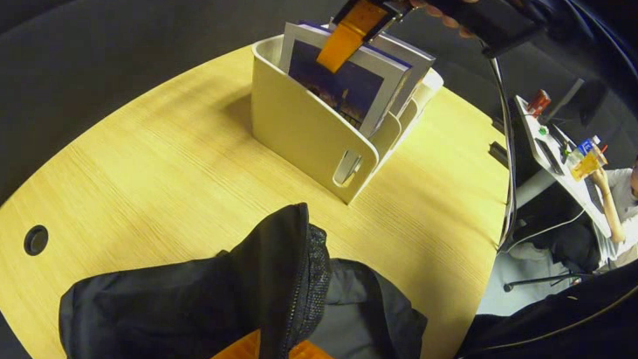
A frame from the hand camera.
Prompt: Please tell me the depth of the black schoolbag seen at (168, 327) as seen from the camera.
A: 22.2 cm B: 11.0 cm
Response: A

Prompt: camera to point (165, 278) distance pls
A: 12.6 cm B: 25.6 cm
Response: B

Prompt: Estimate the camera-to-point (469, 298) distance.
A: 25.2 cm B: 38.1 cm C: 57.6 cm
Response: B

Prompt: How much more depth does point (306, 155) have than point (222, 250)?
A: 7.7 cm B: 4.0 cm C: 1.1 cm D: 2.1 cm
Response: A

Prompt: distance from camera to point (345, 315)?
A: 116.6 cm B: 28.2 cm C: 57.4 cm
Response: B

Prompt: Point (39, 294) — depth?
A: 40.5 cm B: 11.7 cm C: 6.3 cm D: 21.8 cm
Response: D

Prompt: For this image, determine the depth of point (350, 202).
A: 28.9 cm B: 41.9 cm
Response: B

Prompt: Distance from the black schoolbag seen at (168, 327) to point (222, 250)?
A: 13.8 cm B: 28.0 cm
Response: A

